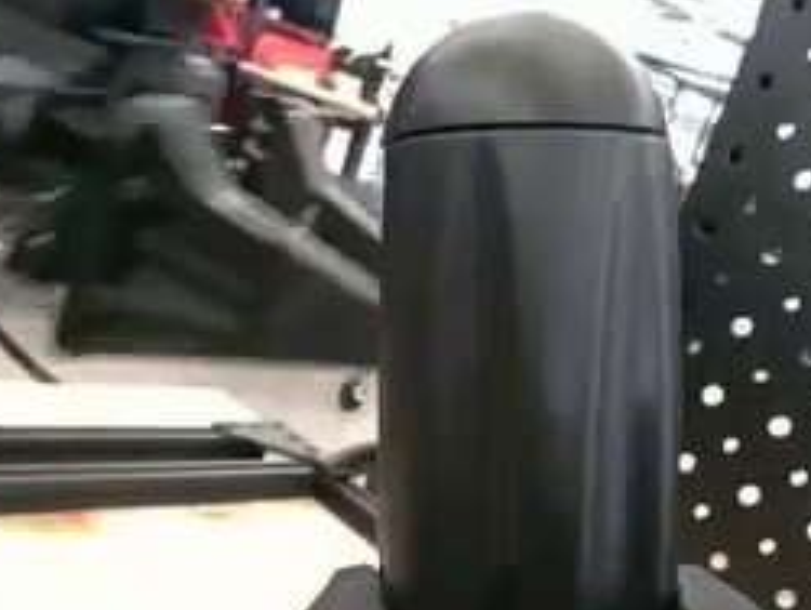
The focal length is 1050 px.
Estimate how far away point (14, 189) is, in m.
0.208
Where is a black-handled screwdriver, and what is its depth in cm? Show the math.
Location: (514, 455)
Opposite edges: (380, 507), (672, 512)
Apparent span = √((672 − 380)² + (512 − 507)²) = 292 px
Physical span ≈ 2.6 cm
Distance = focal length × physical span ÷ apparent span = 1050 × 2.6 ÷ 292 = 9.3 cm
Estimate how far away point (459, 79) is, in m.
0.089
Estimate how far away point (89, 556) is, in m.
0.552
